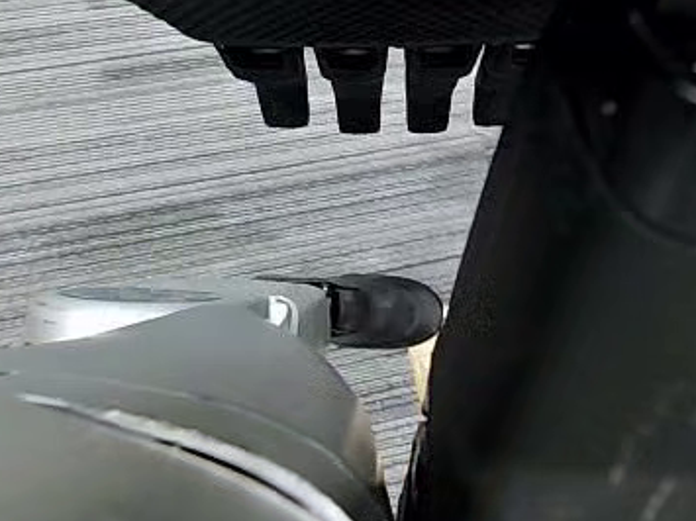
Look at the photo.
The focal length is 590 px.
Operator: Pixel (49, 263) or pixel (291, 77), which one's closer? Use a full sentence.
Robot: For pixel (291, 77) versus pixel (49, 263), closer to the camera is pixel (291, 77).
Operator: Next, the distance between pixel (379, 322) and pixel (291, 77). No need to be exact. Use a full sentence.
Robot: Taking depth into account, pixel (379, 322) and pixel (291, 77) are 17 in apart.
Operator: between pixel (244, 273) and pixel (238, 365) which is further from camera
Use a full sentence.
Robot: Between pixel (244, 273) and pixel (238, 365), the object deeper in the scene is pixel (244, 273).
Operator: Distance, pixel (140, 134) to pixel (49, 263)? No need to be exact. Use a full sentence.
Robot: Taking depth into account, pixel (140, 134) and pixel (49, 263) are 6 in apart.
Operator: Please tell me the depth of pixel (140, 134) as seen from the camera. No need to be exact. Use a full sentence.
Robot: The depth at pixel (140, 134) is 23 in.
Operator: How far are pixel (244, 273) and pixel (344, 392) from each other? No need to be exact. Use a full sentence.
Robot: The distance of pixel (244, 273) from pixel (344, 392) is about 17 in.
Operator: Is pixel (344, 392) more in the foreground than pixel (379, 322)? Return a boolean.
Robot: true
